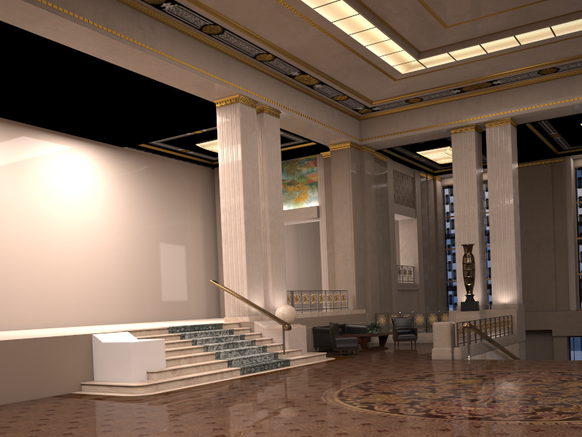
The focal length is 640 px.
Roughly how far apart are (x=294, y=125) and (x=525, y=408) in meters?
12.6

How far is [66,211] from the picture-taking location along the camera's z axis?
710 inches

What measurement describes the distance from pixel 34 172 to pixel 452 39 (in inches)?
437

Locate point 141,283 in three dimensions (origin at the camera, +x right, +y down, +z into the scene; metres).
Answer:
(-4.68, 2.03, 20.10)

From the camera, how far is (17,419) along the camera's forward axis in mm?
7889

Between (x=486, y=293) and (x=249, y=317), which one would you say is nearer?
(x=249, y=317)

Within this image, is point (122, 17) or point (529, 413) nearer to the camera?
point (529, 413)

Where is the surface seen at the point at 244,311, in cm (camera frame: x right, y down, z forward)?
(-111, 222, 1524)

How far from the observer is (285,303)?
1660 cm

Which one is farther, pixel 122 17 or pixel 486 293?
pixel 486 293

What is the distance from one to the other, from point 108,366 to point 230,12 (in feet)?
24.8

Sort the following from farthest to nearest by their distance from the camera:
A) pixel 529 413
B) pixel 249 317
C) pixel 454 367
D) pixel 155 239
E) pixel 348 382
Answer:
pixel 155 239
pixel 249 317
pixel 454 367
pixel 348 382
pixel 529 413

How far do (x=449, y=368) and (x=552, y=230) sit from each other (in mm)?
14302

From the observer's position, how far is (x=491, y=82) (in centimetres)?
1853

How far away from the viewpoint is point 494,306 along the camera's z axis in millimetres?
18408

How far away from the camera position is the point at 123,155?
66.2 feet

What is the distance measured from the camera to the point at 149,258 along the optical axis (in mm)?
20536

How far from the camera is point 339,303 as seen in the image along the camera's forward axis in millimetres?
19478

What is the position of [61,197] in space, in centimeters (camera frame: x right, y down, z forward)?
(-632, -57, 1799)

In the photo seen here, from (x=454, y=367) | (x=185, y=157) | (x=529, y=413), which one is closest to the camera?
(x=529, y=413)

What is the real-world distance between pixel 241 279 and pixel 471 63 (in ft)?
26.6

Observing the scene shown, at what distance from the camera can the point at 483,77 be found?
18270 millimetres

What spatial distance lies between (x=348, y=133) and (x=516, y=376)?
37.9 feet
